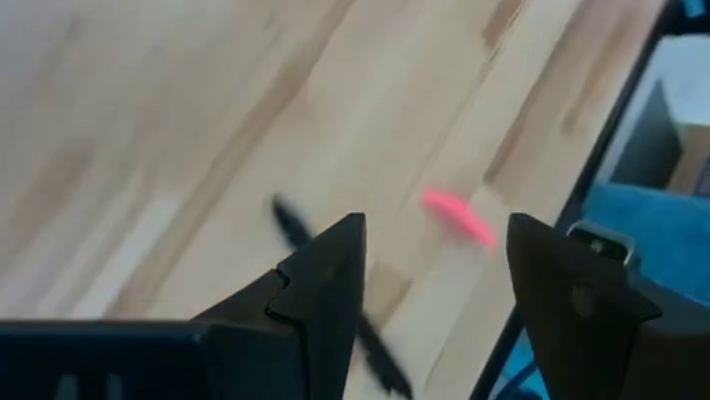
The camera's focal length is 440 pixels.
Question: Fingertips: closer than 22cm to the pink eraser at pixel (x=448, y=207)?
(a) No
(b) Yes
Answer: (b)

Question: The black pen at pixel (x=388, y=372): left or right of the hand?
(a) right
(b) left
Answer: (b)

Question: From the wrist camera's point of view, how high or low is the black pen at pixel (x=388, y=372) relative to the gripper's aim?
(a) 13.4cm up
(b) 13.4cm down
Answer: (b)

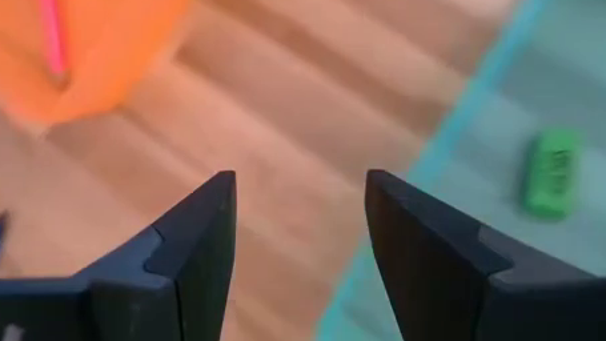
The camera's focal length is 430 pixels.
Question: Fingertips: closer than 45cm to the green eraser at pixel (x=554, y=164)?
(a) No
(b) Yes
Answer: (b)

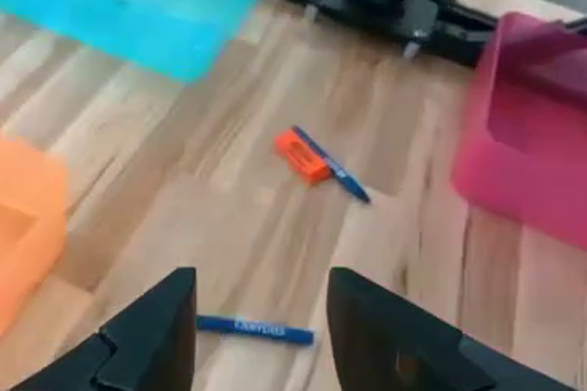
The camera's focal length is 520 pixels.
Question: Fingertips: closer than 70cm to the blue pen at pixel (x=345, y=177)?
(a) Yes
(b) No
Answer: (a)

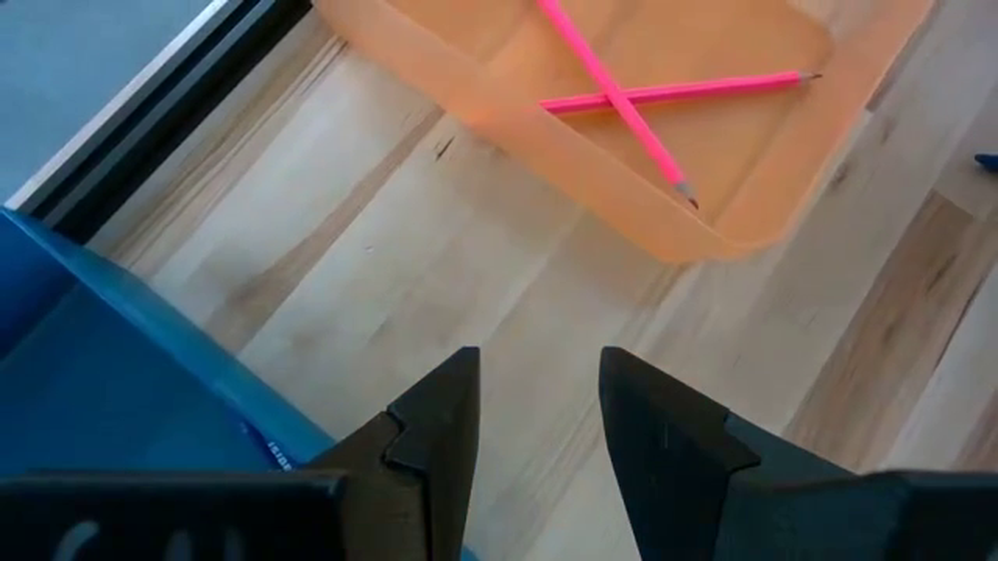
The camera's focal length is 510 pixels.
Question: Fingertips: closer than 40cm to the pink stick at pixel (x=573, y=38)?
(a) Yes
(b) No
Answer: (a)

